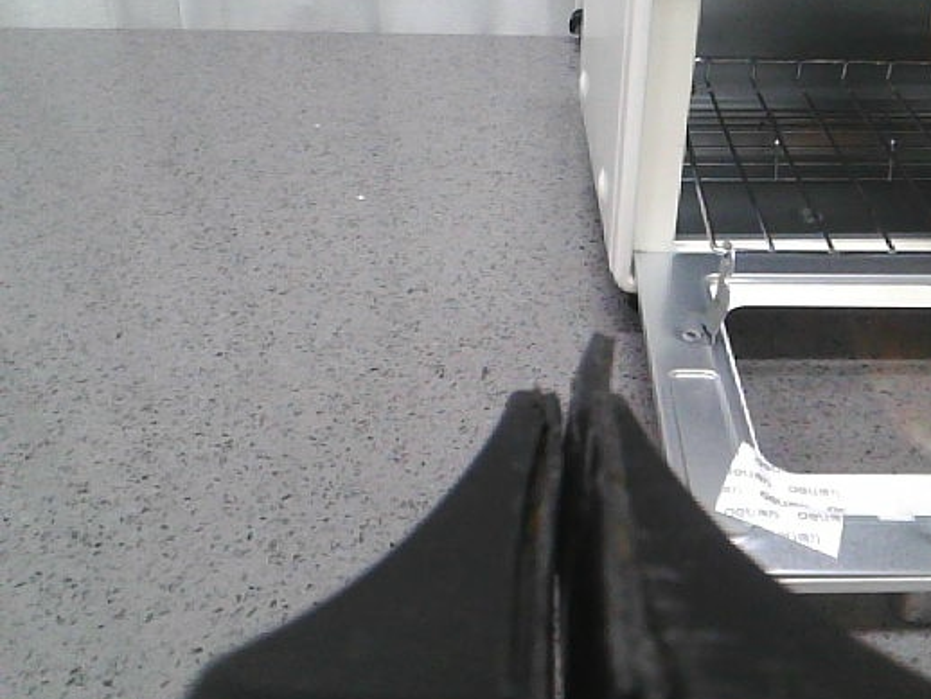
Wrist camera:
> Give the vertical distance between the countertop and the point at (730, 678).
194 mm
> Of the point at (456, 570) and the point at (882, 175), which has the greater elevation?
The point at (456, 570)
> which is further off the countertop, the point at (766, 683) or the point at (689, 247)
The point at (766, 683)
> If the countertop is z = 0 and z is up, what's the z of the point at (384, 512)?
0 mm
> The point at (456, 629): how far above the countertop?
192 mm
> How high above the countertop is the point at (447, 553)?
185 mm
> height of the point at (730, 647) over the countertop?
192 mm
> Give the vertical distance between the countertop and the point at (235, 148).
0 mm
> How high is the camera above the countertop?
250 mm
